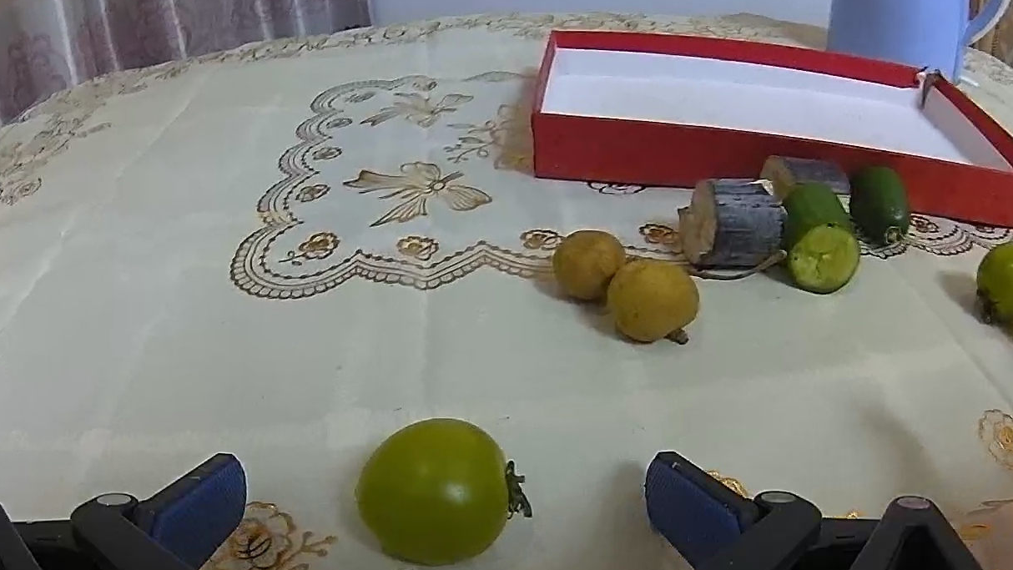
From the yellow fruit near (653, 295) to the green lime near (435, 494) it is 10 cm.
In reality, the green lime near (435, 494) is 3 cm wide.
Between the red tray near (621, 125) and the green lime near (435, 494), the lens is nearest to the green lime.
